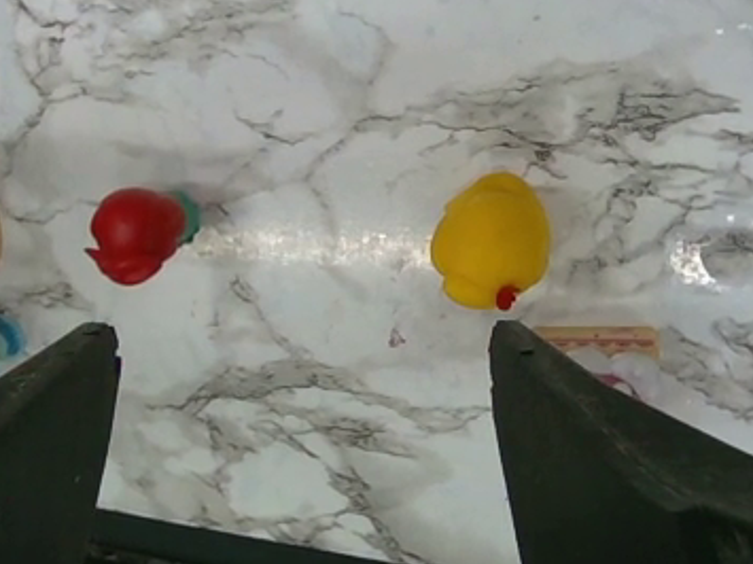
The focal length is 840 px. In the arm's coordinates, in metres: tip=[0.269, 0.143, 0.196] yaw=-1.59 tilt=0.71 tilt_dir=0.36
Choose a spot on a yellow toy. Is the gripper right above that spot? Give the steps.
Yellow toy: pixel (491, 240)
Spot straight below the gripper: (461, 178)
Gap right in the picture: about 0.017 m
Gap up in the picture: about -0.012 m
Picture right, in the arm's axes = (cos(yaw), sin(yaw)) = (cos(-1.59), sin(-1.59)) = (-0.019, -1.000)
Picture up, in the arm's axes = (-sin(yaw), cos(yaw)) = (1.000, -0.019)
Move = gap right * picture right + gap up * picture up = 0.017 * (-0.019, -1.000) + (-0.012) * (1.000, -0.019) = (-0.012, -0.017) m
Goal = tip + move = (0.269, 0.143) + (-0.012, -0.017) = (0.257, 0.126) m
Distance to move = sqrt((-0.012)^2 + (-0.017)^2) = 0.021 m
Lined up (within 0.02 m)? 0.021 >= 0.02, so no
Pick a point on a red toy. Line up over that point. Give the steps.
Red toy: pixel (143, 225)
Spot straight below the gripper: (461, 178)
Gap right in the picture: about -0.113 m
Gap up in the picture: about -0.016 m
Picture right, in the arm's axes = (cos(yaw), sin(yaw)) = (cos(-1.59), sin(-1.59)) = (-0.019, -1.000)
Picture up, in the arm's axes = (-sin(yaw), cos(yaw)) = (1.000, -0.019)
Move = gap right * picture right + gap up * picture up = -0.113 * (-0.019, -1.000) + (-0.016) * (1.000, -0.019) = (-0.014, 0.113) m
Goal = tip + move = (0.269, 0.143) + (-0.014, 0.113) = (0.255, 0.256) m
Distance to move = sqrt((-0.014)^2 + 0.113^2) = 0.114 m
Already lined up (within 0.02 m)? 0.114 >= 0.02, so no
